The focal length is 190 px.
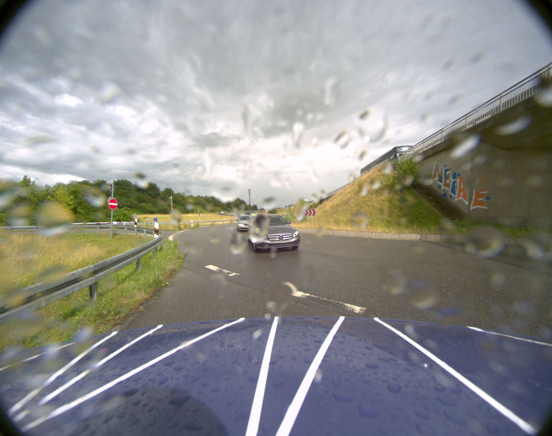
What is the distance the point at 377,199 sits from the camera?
54.7ft

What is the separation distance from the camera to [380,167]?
2153 cm

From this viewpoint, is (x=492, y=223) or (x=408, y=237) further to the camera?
(x=492, y=223)

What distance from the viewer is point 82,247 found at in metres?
11.1

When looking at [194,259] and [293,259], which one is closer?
[293,259]

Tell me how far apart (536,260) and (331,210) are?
14353 millimetres

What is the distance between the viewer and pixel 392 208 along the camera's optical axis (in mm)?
14825

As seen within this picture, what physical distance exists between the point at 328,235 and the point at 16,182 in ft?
160

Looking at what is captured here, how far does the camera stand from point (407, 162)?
16.4 metres

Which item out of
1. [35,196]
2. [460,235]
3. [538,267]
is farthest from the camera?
[35,196]

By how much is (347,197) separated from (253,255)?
15.0m

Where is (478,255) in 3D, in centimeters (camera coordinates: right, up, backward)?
(672, -118, -646)

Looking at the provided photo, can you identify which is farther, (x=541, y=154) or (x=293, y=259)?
(x=541, y=154)

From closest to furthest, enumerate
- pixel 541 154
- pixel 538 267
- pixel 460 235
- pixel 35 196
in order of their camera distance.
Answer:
pixel 538 267, pixel 460 235, pixel 541 154, pixel 35 196

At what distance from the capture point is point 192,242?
1158 cm

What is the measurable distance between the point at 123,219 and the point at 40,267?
38200mm

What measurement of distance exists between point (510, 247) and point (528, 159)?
9252 mm

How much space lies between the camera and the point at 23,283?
542 cm

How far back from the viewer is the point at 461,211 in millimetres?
13132

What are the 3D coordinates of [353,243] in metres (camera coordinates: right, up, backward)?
(3.74, -1.12, -9.47)

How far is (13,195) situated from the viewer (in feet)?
100

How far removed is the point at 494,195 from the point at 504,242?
715cm

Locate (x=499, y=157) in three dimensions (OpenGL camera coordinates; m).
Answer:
(13.99, 3.97, -12.19)
